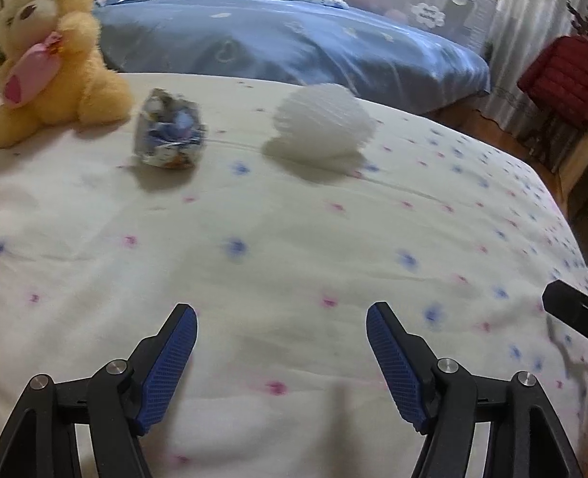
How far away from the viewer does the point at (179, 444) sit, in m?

~0.098 m

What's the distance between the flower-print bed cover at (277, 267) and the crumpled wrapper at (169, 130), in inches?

~5.0 in

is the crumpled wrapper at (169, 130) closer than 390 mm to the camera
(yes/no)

yes

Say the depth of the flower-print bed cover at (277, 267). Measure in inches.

~6.6 in

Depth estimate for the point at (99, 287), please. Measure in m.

~0.138 m

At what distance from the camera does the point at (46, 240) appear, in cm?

~14.8 cm

